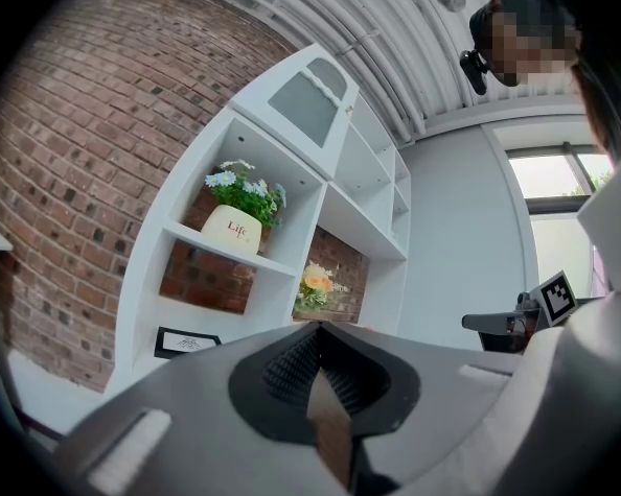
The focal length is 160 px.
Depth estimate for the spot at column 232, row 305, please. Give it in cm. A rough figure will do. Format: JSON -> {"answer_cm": 53}
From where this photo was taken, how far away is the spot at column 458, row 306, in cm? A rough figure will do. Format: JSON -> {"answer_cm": 71}
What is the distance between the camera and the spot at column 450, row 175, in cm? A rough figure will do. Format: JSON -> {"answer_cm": 100}
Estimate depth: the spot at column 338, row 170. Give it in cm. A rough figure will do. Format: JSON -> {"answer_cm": 75}
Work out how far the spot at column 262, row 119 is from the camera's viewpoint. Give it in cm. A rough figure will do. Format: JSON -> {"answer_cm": 27}
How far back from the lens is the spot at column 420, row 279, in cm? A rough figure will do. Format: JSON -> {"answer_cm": 95}
